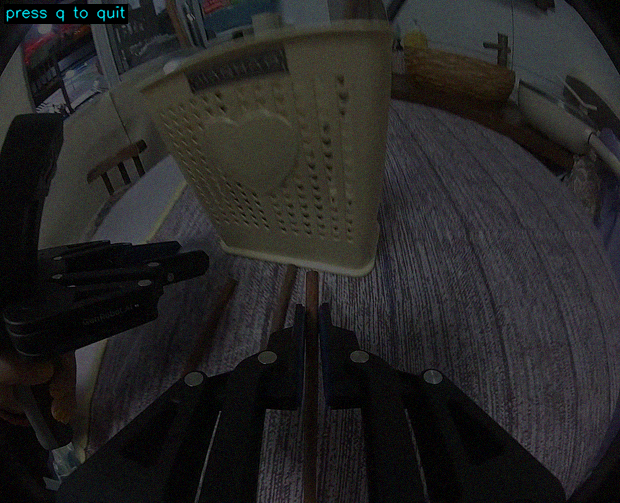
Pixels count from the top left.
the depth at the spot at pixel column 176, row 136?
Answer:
11.2 cm
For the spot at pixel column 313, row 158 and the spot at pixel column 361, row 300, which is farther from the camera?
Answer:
The spot at pixel column 361, row 300
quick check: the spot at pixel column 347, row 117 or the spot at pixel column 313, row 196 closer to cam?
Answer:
The spot at pixel column 347, row 117
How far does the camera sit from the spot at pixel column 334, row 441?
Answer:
10.1 cm
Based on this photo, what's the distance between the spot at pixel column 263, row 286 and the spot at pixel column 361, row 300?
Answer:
7.2 cm
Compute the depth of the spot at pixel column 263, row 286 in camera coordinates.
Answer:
17.5 cm
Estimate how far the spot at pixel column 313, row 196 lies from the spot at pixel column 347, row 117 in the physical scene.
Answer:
5.0 cm
